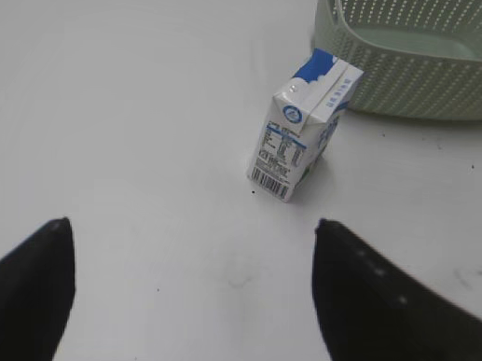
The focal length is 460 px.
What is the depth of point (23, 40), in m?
0.483
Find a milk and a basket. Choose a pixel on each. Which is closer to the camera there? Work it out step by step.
Milk: pixel (305, 126), depth: about 29.9 cm
Basket: pixel (408, 88), depth: about 38.7 cm
Compare the depths: 29.9 < 38.7
Answer: milk
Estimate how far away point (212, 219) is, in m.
0.361
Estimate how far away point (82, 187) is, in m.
0.376
